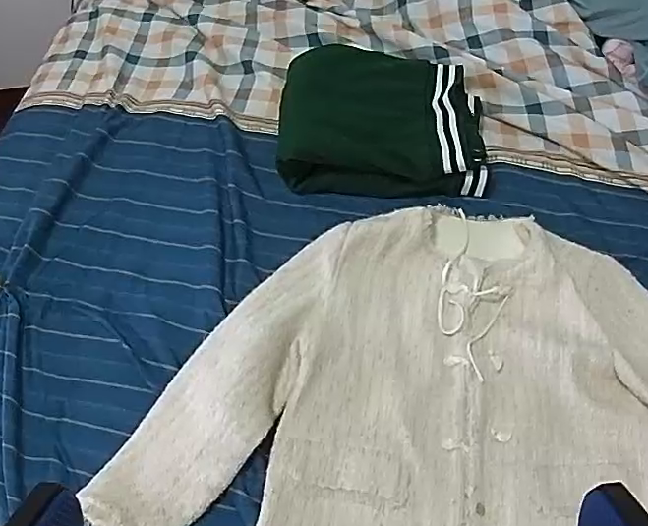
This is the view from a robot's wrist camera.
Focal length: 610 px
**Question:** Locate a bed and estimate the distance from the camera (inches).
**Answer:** column 125, row 271, 32.4 inches

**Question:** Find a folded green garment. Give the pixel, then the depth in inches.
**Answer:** column 381, row 125, 34.1 inches

